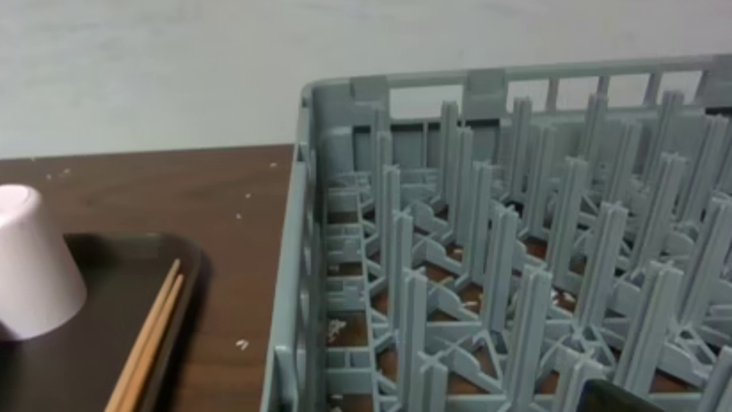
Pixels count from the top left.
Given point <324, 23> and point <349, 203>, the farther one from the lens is point <324, 23>.
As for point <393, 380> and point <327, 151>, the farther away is point <327, 151>.
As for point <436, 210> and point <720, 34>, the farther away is point <720, 34>.
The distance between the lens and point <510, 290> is 33.3 cm.
